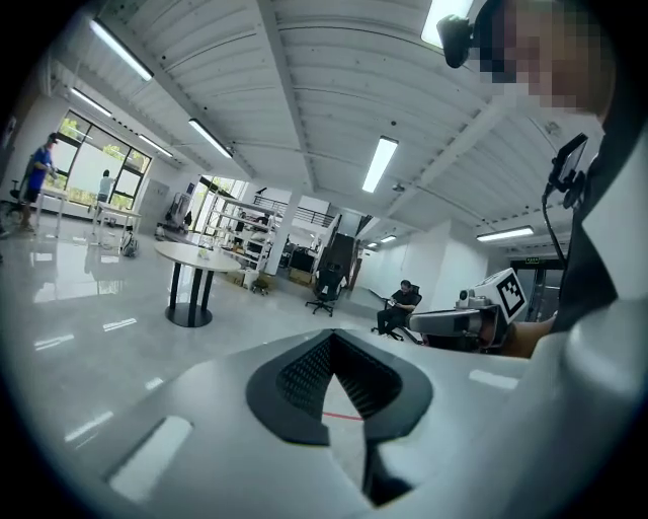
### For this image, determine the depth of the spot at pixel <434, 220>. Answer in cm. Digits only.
339.3

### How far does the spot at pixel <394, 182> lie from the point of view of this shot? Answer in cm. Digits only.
273.1

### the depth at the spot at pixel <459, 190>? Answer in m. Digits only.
2.053

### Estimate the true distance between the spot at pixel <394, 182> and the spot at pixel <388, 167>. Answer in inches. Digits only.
19.7

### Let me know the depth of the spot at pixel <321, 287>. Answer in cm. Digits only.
317.8

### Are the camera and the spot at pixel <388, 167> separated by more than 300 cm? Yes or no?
no

